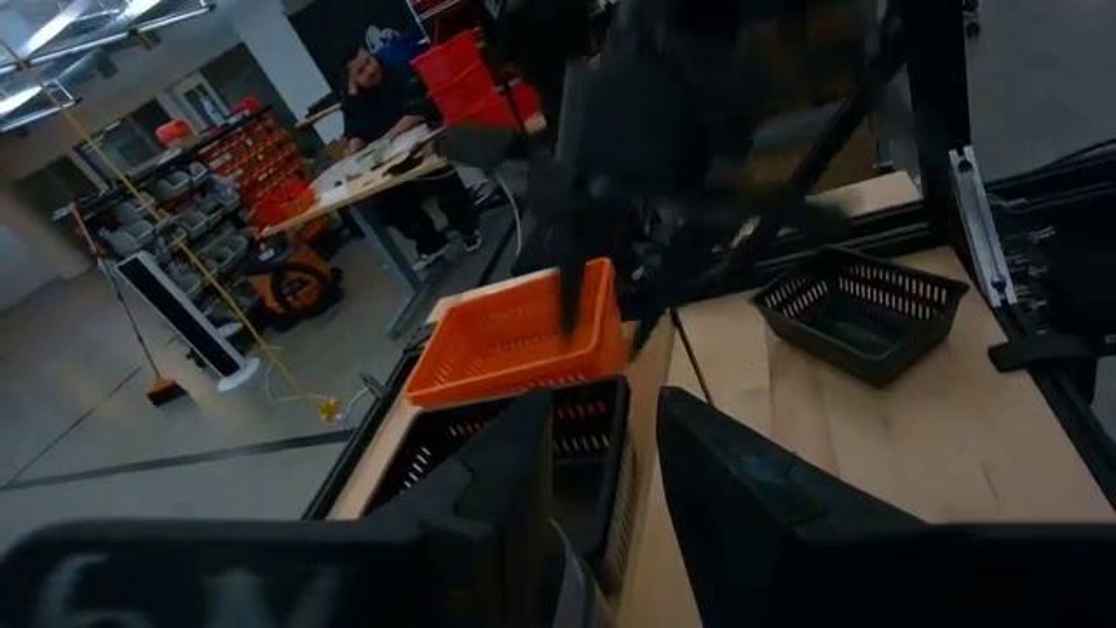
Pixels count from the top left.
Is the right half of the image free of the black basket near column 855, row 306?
no
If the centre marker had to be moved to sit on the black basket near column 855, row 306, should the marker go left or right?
right
